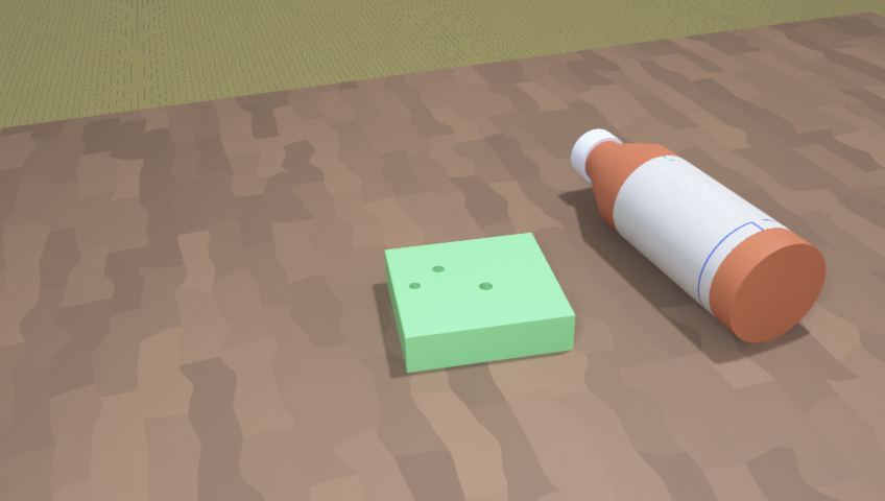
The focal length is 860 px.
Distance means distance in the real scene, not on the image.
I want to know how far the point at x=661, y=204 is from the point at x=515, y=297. Roughly 90 mm.
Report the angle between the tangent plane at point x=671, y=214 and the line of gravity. Roughly 40°.
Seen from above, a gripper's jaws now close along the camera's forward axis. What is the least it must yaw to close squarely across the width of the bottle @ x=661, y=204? Roughly 68°.
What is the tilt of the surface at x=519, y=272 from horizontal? Roughly 0°.
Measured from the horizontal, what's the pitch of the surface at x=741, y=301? Roughly 90°.
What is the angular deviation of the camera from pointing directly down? Roughly 58°.
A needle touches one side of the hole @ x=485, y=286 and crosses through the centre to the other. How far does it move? Roughly 7 mm.
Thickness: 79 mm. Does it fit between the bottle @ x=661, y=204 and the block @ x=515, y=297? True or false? False.
